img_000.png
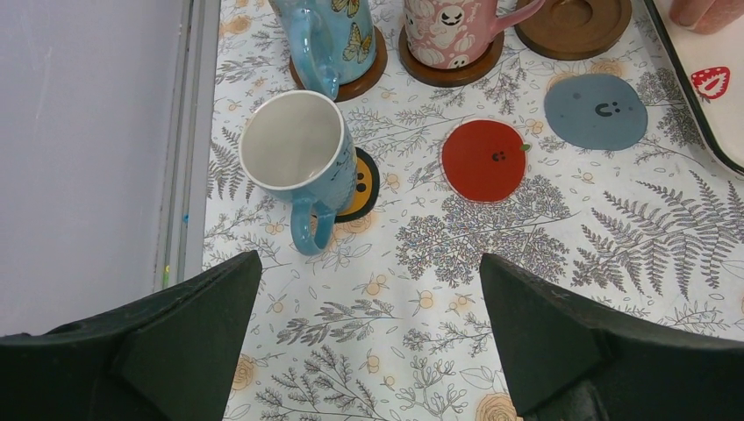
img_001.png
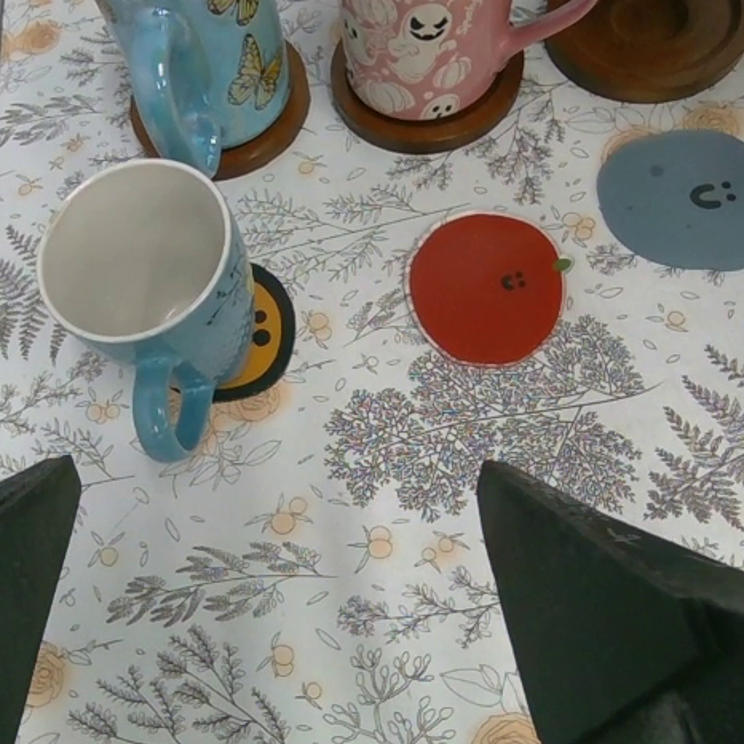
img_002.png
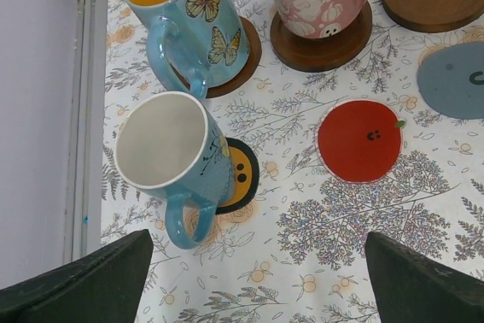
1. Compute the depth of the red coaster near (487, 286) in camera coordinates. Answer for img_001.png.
353 millimetres.
